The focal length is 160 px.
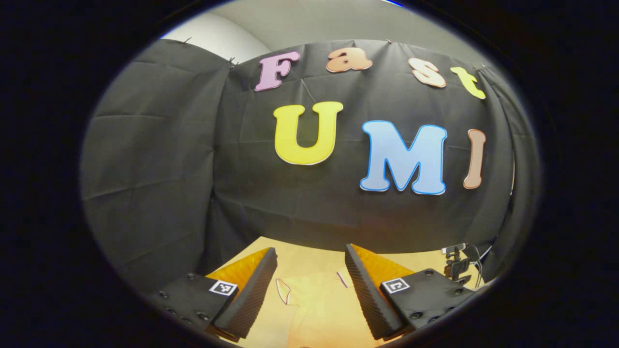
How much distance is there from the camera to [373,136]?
0.592 metres

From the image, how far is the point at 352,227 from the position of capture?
0.662m

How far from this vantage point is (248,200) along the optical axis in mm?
797

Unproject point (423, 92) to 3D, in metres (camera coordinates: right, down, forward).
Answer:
(0.559, -0.475, 0.490)

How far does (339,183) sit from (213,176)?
797mm

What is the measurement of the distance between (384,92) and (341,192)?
579 millimetres

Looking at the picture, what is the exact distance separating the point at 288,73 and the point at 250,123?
1.328 feet

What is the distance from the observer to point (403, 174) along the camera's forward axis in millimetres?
550

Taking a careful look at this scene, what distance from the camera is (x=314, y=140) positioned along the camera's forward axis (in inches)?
26.95

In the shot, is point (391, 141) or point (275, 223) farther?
point (275, 223)

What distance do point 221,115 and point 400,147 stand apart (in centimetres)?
105.8

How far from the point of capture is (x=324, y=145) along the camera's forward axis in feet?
2.181

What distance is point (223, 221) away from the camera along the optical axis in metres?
0.872

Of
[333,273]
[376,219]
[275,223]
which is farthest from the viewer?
[275,223]

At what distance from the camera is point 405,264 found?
18.12 inches

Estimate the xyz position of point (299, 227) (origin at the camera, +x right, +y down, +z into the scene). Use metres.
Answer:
(-0.050, 0.284, 0.729)

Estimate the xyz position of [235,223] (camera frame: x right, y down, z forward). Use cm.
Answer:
(-45.8, 32.0, 84.3)

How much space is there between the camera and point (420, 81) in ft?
1.590

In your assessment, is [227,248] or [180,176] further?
[227,248]

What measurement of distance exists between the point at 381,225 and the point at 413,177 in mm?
273

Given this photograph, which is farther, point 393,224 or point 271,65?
point 271,65

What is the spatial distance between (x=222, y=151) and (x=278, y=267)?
0.801m

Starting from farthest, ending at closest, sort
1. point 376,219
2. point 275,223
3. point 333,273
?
point 275,223 → point 376,219 → point 333,273
